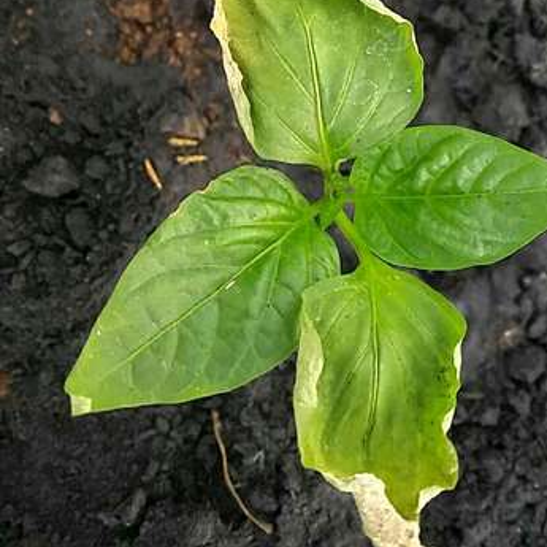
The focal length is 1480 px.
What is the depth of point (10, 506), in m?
0.390
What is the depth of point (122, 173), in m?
0.396
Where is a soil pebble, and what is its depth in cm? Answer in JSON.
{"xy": [53, 178], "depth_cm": 38.8}
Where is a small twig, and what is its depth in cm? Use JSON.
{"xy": [229, 478], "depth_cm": 39.6}
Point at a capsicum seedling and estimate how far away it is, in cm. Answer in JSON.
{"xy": [289, 257], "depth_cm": 32.5}
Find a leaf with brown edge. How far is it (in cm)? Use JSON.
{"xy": [381, 405], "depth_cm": 31.6}
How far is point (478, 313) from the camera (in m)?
0.422
